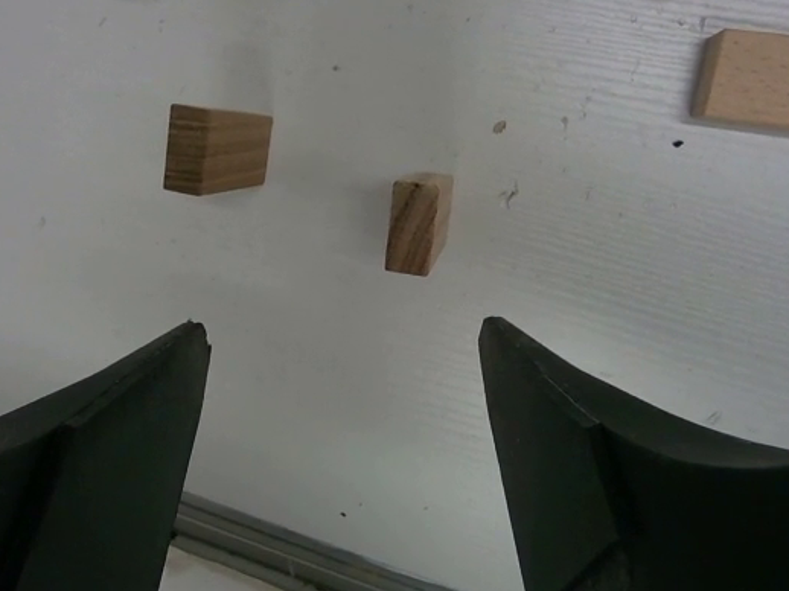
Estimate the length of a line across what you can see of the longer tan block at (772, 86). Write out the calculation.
Real size ~ 3.2 cm
Edge pixels: (768, 131), (779, 34)
Size in the image = sqrt((779 - 768)**2 + (131 - 34)**2) = 98 px
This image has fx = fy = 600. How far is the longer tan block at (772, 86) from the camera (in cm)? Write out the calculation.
Distance = focal length * real size / size in the image = 600 * 3.2 / 98 = 19.6 cm
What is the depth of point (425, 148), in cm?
24.4
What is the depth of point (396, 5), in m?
0.24
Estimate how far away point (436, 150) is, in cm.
24.3
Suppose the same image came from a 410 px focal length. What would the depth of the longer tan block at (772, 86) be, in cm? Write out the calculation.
Distance = focal length * real size / size in the image = 410 * 3.2 / 98 = 13.4 cm
